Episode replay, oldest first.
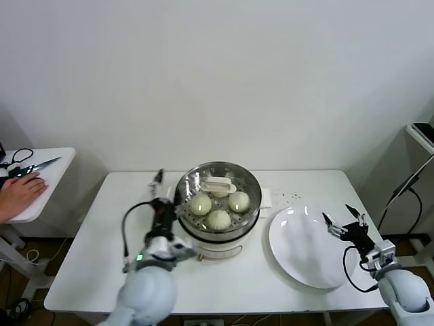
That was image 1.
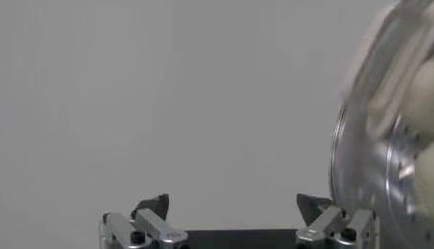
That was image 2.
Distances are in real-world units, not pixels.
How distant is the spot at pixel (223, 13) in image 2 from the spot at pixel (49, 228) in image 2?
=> Around 49.6 centimetres
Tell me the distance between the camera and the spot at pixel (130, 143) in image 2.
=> Around 56.1 centimetres
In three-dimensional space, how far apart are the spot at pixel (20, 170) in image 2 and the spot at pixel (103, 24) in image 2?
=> Around 30.3 centimetres
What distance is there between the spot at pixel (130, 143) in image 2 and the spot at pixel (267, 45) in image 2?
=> Around 29.4 centimetres
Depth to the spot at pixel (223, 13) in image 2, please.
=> Around 54.7 centimetres
